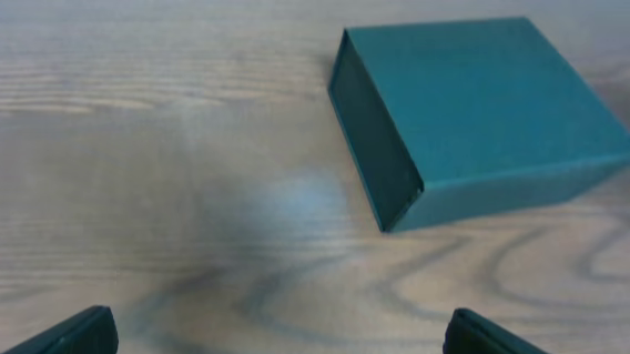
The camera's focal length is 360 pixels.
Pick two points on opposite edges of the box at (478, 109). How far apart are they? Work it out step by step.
Physical size: about 18.9 cm
Edge pixels: (462, 21), (497, 211)
Size in the image = sqrt((497 - 462)^2 + (211 - 21)^2) = 193 px
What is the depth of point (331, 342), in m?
0.279
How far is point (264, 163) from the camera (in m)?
0.353
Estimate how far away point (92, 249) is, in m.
0.298
